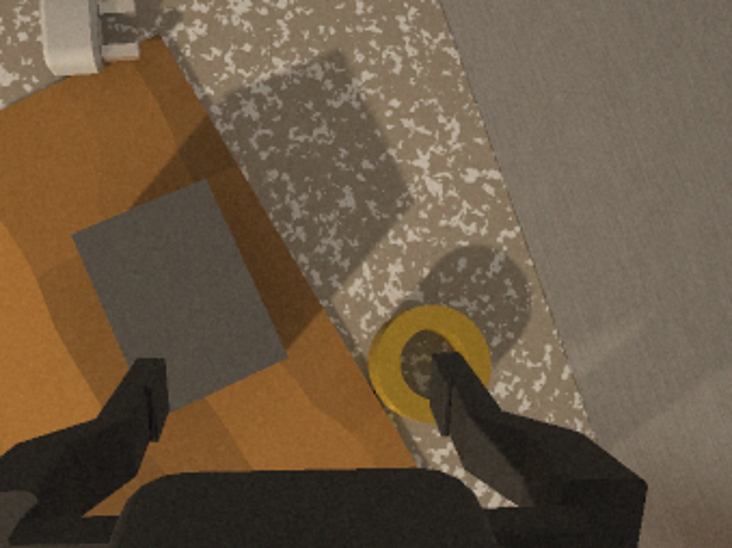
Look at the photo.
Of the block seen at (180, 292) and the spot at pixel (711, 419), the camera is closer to the block seen at (180, 292).
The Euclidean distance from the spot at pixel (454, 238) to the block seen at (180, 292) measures 142 mm.
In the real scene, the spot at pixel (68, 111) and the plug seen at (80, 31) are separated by 37 mm, point to point.
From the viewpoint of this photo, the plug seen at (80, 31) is 284 mm away.
